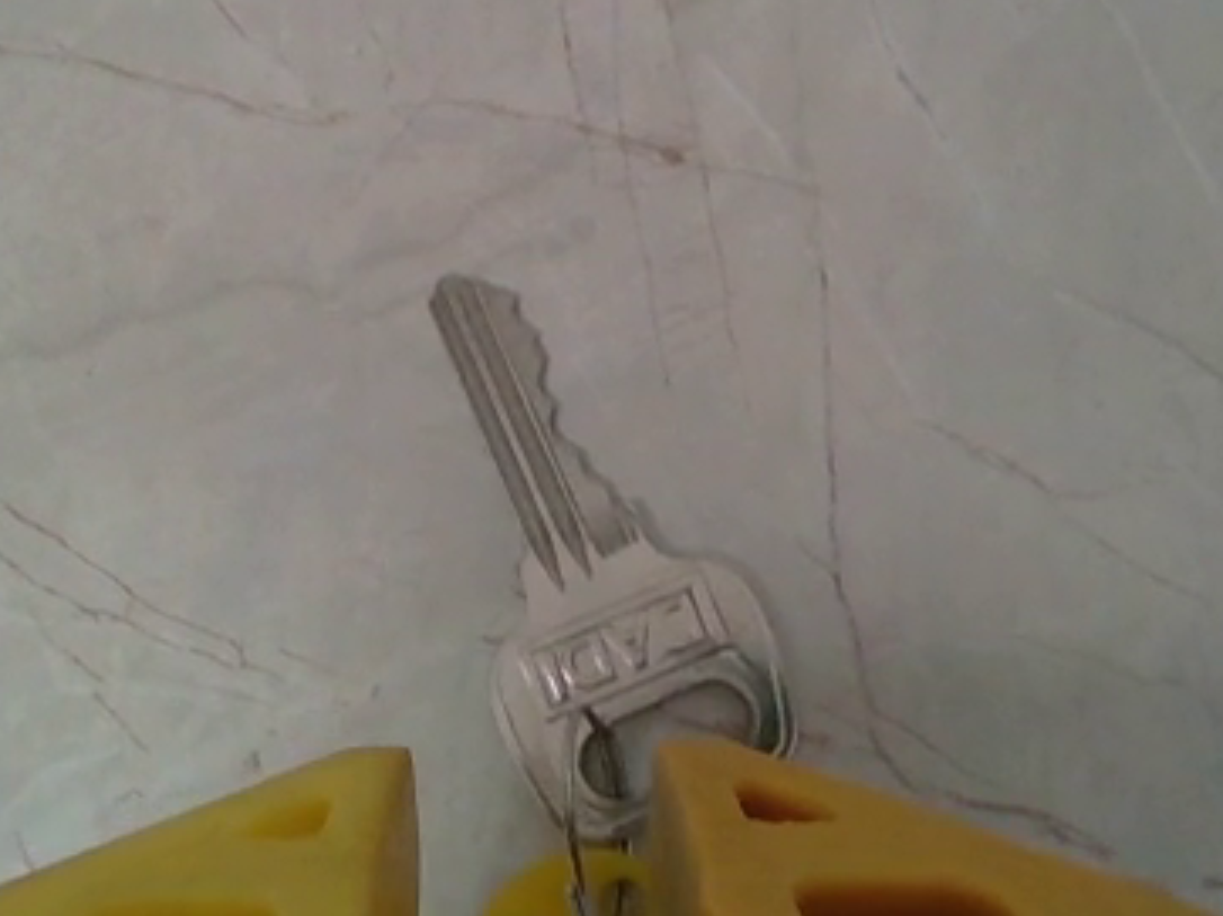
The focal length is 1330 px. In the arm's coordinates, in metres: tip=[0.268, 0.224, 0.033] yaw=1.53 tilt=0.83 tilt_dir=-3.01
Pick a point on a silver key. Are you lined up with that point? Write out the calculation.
Silver key: pixel (582, 593)
Where the gripper would land if it went straight down: (574, 818)
Error right in the image ≈ 0.001 m
Error up in the image ≈ 0.019 m
Image right, in the arm's axes = (cos(yaw), sin(yaw)) = (cos(1.53), sin(1.53)) = (0.041, 0.999)
Image up, in the arm's axes = (-sin(yaw), cos(yaw)) = (-0.999, 0.041)
Move = error right · image right + error up · image up = 0.001 · (0.041, 0.999) + 0.019 · (-0.999, 0.041) = (-0.019, 0.002) m
New position = tip + move = (0.268, 0.224) + (-0.019, 0.002) = (0.249, 0.226) m
Length of the move = √((-0.019)² + 0.002²) = 0.019 m
Lined up (within 0.02 m)? 0.019 < 0.02, so yes
